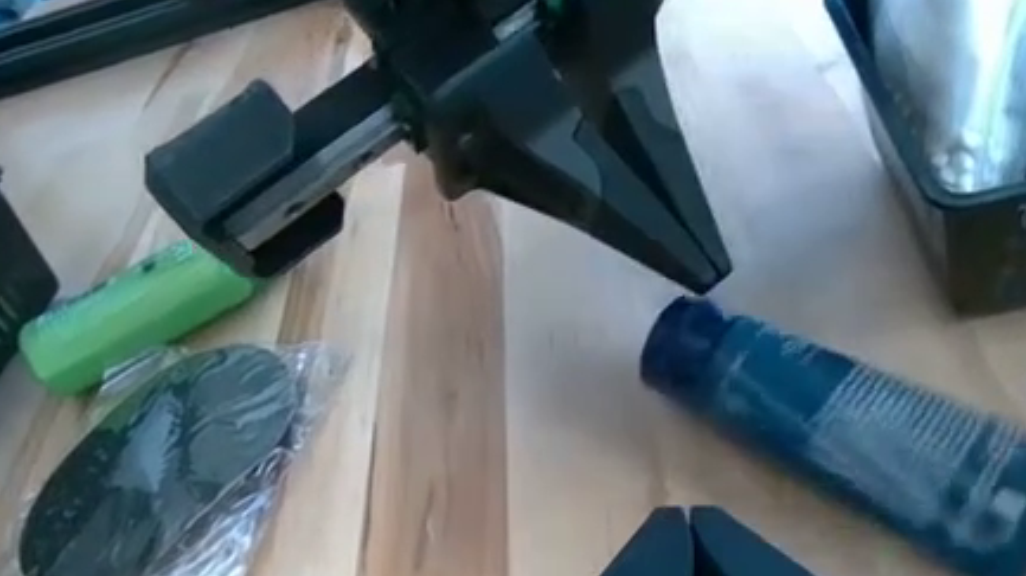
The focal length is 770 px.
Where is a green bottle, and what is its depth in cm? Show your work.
Location: (178, 290)
Opposite edges: (116, 278), (153, 344)
Span in the image = √((153 - 116)² + (344 - 278)²) = 76 px
Physical span ≈ 2.8 cm
Distance from the camera = focal length × physical span / span in the image = 770 × 2.8 / 76 = 28.4 cm
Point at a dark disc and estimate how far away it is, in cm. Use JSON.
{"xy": [200, 423], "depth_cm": 25.2}
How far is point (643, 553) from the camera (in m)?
0.09
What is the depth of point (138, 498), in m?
0.24
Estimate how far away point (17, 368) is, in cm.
30.9
